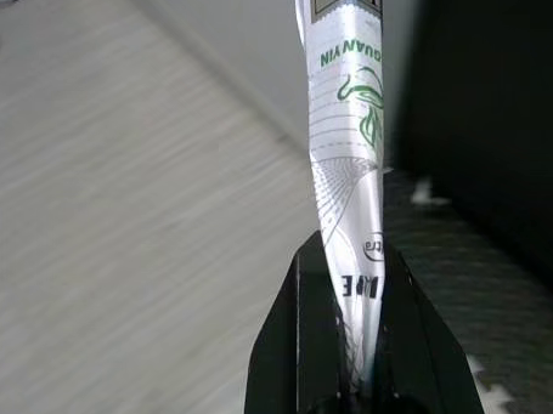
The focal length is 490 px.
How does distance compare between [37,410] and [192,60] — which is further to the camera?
[192,60]

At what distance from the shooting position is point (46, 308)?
0.889 metres

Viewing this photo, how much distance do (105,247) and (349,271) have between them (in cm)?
91.1

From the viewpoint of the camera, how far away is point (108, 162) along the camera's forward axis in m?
1.025

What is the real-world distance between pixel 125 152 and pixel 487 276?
73.2 cm

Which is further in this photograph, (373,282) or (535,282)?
(535,282)

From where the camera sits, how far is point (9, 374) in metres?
0.857

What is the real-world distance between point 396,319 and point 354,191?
2.1cm

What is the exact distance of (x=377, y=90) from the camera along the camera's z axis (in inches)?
3.60

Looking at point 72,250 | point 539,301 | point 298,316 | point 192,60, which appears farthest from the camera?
point 192,60

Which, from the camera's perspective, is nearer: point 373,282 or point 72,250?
point 373,282

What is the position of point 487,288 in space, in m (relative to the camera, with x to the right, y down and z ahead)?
(0.341, 0.131, 0.791)

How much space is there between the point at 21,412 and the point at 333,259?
92.5cm

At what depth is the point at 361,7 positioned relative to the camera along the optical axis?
98 millimetres

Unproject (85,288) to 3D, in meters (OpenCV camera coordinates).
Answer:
(-0.336, 0.143, 0.894)

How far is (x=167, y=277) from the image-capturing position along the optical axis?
2.883 ft

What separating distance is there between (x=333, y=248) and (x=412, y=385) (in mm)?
22

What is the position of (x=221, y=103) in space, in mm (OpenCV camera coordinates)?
(-117, -223, 1060)

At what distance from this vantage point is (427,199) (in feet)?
2.791

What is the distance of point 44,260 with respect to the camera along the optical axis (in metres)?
0.932

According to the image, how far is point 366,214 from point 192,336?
2.599 ft

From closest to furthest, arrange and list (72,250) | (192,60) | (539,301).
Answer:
(539,301) < (72,250) < (192,60)

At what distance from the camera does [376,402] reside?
2.81 inches
